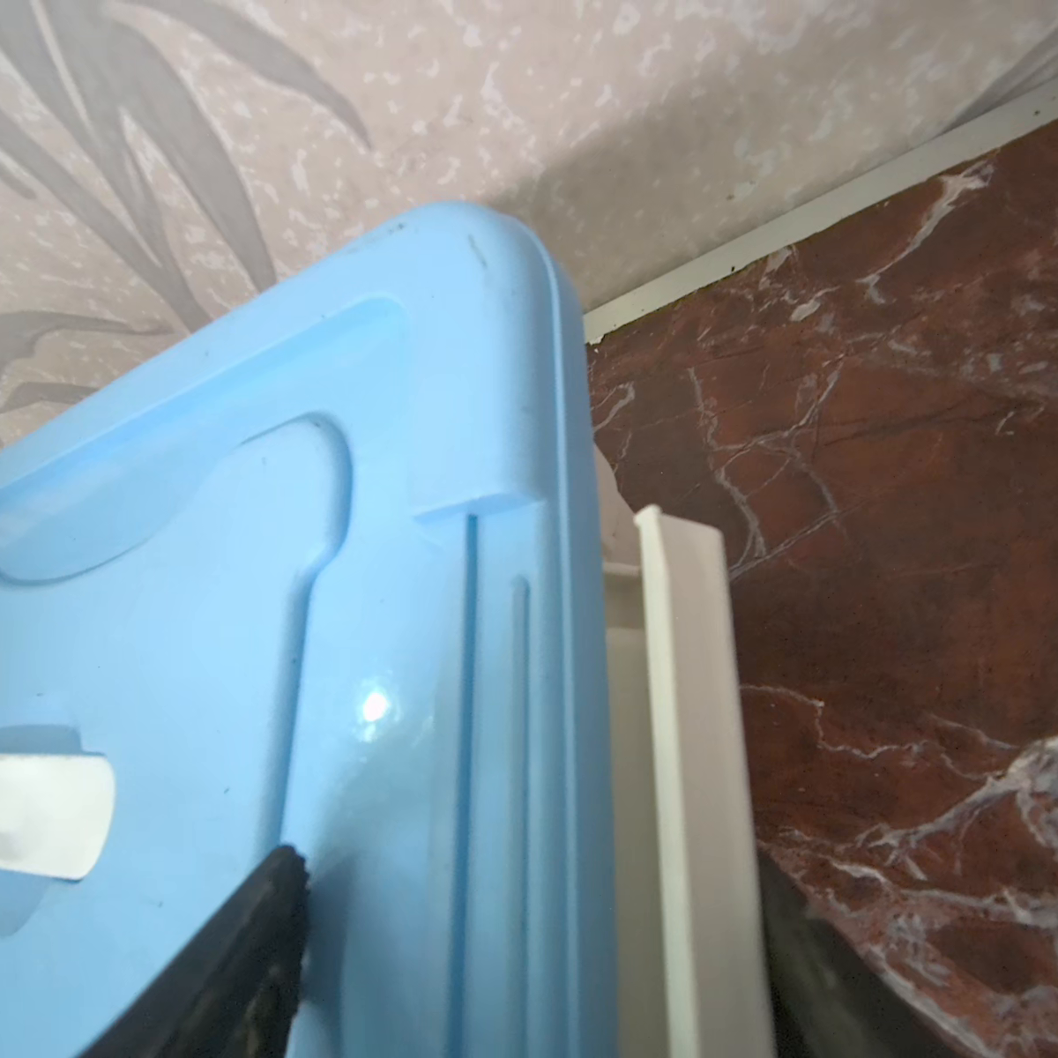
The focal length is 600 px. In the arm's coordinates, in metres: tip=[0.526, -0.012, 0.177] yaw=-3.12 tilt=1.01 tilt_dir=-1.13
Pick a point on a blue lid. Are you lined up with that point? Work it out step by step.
Blue lid: pixel (263, 585)
Where the gripper would land, going straight down: (502, 873)
Error right in the picture ≈ -0.046 m
Error up in the picture ≈ 0.049 m
Picture right, in the arm's axes = (cos(yaw), sin(yaw)) = (cos(-3.12), sin(-3.12)) = (-1.000, -0.022)
Picture up, in the arm's axes = (-sin(yaw), cos(yaw)) = (0.022, -1.000)
Move = error right · picture right + error up · picture up = -0.046 · (-1.000, -0.022) + 0.049 · (0.022, -1.000) = (0.047, -0.048) m
Target = tip + move = (0.526, -0.012) + (0.047, -0.048) = (0.573, -0.060) m
Length of the move = √(0.047² + (-0.048)²) = 0.067 m
Lined up (within 0.02 m)? 0.067 ≥ 0.02, so no
